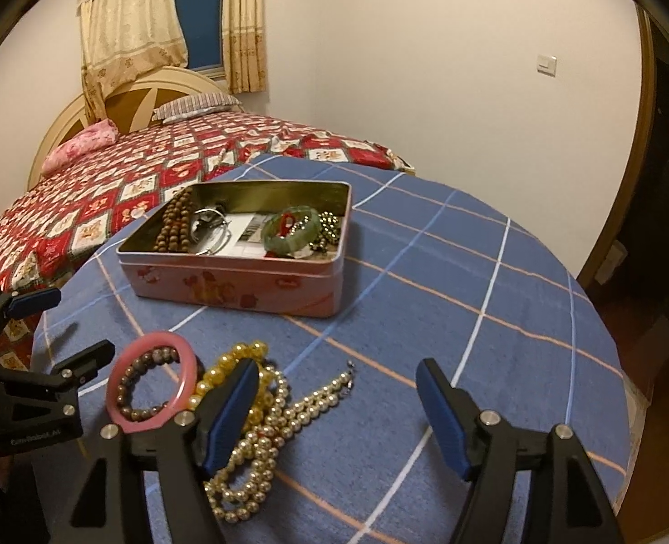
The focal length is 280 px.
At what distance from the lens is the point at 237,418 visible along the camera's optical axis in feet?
0.264

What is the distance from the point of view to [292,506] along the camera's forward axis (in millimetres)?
98

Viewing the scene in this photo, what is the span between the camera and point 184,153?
0.609 m

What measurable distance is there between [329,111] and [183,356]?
2326 millimetres

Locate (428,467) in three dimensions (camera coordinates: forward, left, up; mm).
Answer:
(114, -50, -102)

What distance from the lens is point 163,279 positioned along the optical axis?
193 millimetres

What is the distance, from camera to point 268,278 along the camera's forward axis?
7.15 inches

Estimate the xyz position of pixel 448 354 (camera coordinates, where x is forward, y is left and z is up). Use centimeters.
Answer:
(17.4, -7.9, -5.6)

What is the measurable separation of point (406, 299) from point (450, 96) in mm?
1418

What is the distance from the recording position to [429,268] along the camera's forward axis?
250 mm

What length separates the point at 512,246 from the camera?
0.921 feet

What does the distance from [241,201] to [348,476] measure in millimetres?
298

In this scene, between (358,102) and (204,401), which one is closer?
(204,401)

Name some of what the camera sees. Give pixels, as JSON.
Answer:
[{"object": "pink bangle", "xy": [153, 381]}, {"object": "paler pearl strand", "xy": [316, 404]}, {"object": "gold pearls", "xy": [230, 361]}]

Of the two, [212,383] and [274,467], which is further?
[212,383]

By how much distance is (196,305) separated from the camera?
0.207 meters

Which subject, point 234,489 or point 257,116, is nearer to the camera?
point 234,489

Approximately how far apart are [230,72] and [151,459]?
2.436m
